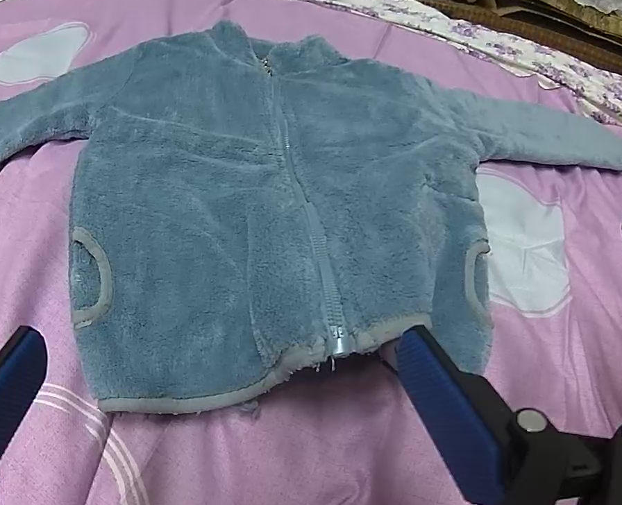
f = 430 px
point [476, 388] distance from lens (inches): 3.5
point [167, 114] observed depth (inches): 12.9
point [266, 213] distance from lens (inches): 11.2
